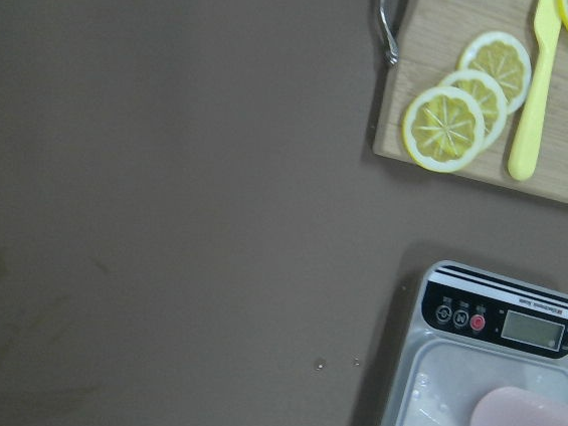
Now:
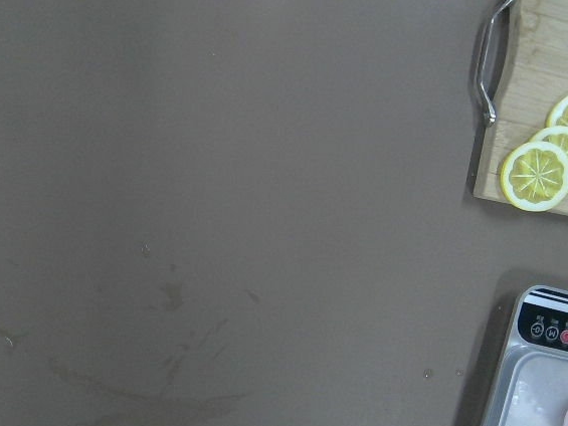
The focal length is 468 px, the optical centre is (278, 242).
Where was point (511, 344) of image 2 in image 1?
[413, 329]
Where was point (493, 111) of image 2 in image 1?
[395, 48]
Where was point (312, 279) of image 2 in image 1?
[176, 248]
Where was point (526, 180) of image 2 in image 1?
[431, 133]
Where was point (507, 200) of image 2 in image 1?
[410, 158]
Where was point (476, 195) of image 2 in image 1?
[375, 151]
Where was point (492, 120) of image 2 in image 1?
[394, 60]
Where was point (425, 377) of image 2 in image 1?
[316, 367]
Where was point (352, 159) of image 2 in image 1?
[226, 102]
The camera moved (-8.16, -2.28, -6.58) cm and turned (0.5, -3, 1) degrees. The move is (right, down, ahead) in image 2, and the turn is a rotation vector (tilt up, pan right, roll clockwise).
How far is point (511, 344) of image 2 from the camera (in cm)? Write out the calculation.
Same point in image 1: (413, 329)
Lens distortion: small
Without the rotation = (413, 329) rotated by (-0.5, 3, -1) degrees = (442, 332)
Disparity in x = 442 - 511 = -69 px
Pixels from centre = 442 - 278 = 164 px
Depth = (focal length · move right - pixels from centre · move ahead) / disparity = (468 · (-8.16) - 164 · (-6.58)) / (-69) = (-3818.88 - (-1079.12)) / (-69) = -2739.76 / (-69) = 39.7 cm
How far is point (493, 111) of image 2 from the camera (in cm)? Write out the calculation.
Same point in image 1: (395, 48)
Lens distortion: small
Without the rotation = (395, 48) rotated by (-0.5, 3, -1) degrees = (417, 48)
Disparity in x = 417 - 493 = -76 px
Pixels from centre = 417 - 278 = 139 px
Depth = (focal length · move right - pixels from centre · move ahead) / disparity = (468 · (-8.16) - 139 · (-6.58)) / (-76) = (-3818.88 - (-914.62)) / (-76) = -2904.26 / (-76) = 38.2 cm
